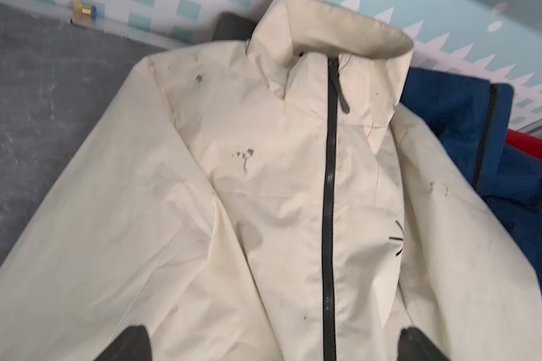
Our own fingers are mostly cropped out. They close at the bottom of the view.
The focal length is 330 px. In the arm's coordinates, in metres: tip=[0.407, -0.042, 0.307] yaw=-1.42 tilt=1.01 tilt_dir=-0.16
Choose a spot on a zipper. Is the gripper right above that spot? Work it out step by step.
Zipper: pixel (334, 90)
Spot straight below the gripper: (142, 343)
Gap right in the picture ≈ 0.162 m
Gap up in the picture ≈ 0.253 m
Picture right, in the arm's axes = (cos(yaw), sin(yaw)) = (cos(-1.42), sin(-1.42)) = (0.150, -0.989)
Picture up, in the arm's axes = (-sin(yaw), cos(yaw)) = (0.989, 0.150)
Move = gap right × picture right + gap up × picture up = 0.162 × (0.150, -0.989) + 0.253 × (0.989, 0.150) = (0.275, -0.122) m
New position = tip + move = (0.407, -0.042) + (0.275, -0.122) = (0.682, -0.164) m
Distance to move = √(0.275² + (-0.122)²) = 0.301 m
Lined up (within 0.02 m)? 0.301 ≥ 0.02, so no
